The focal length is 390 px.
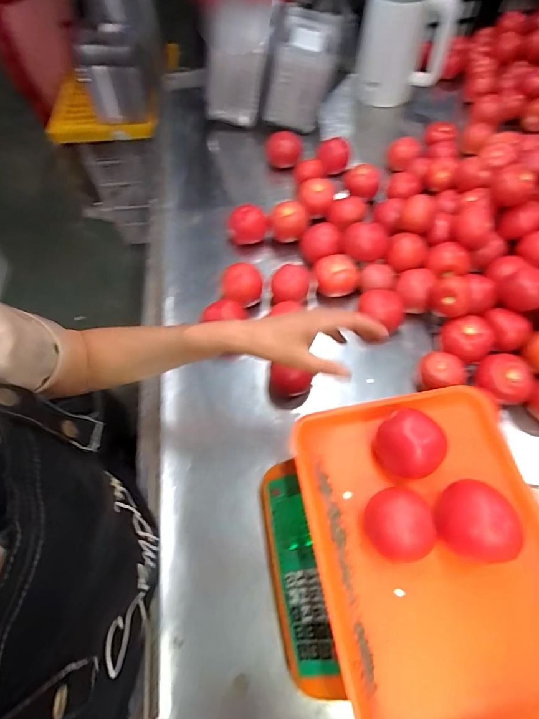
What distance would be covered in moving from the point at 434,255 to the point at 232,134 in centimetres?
59.8

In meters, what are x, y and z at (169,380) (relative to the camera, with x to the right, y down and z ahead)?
(-0.158, 0.032, 0.615)

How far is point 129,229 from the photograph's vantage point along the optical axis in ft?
6.031

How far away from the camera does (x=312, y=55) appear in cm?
76.5

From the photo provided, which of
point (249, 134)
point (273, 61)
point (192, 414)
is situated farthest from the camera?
point (249, 134)

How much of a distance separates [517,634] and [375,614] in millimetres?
124

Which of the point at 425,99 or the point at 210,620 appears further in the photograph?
the point at 425,99

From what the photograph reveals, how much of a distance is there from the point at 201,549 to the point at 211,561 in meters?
0.020

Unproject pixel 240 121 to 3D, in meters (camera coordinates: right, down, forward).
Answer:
(-0.069, -0.574, 0.902)

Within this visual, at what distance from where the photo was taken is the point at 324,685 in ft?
1.324

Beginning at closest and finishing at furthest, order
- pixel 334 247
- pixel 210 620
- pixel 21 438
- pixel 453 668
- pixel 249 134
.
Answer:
pixel 21 438 → pixel 453 668 → pixel 210 620 → pixel 334 247 → pixel 249 134

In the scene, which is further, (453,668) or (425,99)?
(425,99)

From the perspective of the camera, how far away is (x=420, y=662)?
14.27 inches

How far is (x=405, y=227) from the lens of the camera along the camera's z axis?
2.135ft

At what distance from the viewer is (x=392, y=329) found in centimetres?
65.0

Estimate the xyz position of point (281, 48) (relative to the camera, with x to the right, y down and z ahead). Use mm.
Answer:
(25, -632, 757)

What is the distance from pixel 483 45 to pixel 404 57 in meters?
0.262

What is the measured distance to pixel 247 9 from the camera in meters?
1.569

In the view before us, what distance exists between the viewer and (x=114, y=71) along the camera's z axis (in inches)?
45.29

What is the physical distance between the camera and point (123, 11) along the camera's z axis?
1.188 metres

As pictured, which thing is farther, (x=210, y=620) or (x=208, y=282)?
(x=208, y=282)

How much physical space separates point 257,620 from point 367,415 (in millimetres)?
275

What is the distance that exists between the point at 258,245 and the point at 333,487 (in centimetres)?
48.9
